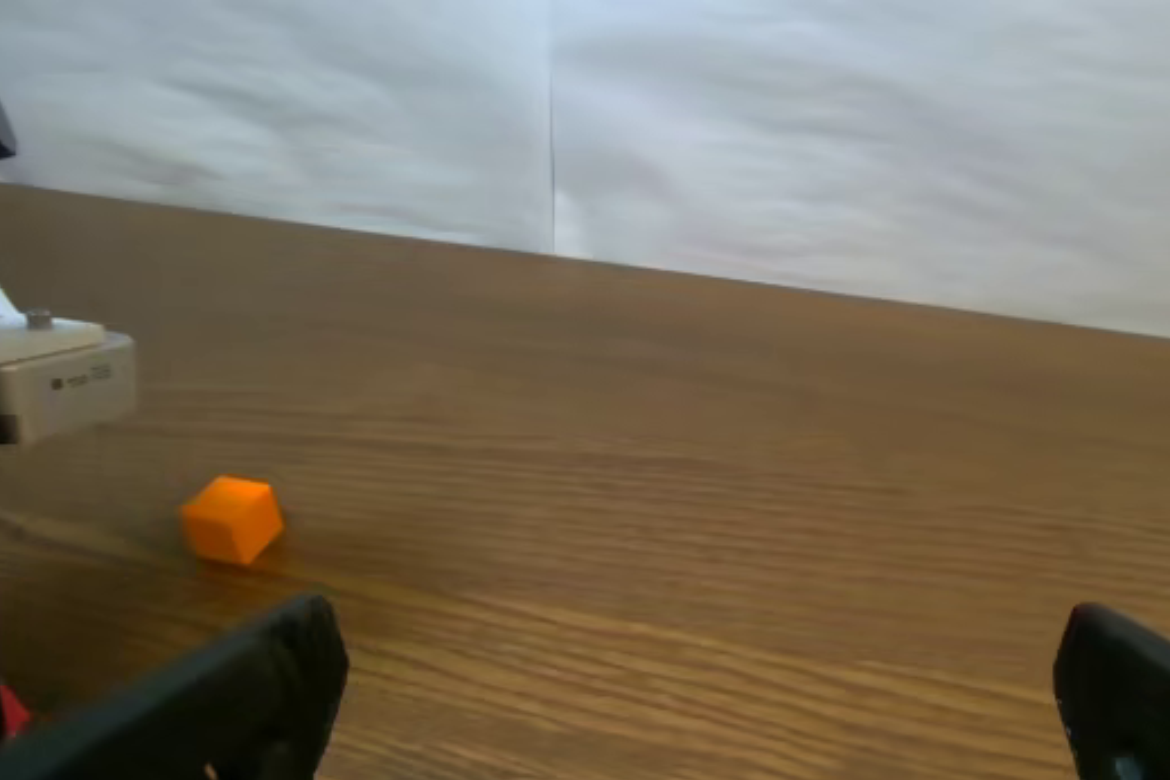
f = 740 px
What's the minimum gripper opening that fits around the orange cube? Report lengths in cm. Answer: roughly 4.1 centimeters
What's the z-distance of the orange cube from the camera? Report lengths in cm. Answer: About 32.0 centimeters.
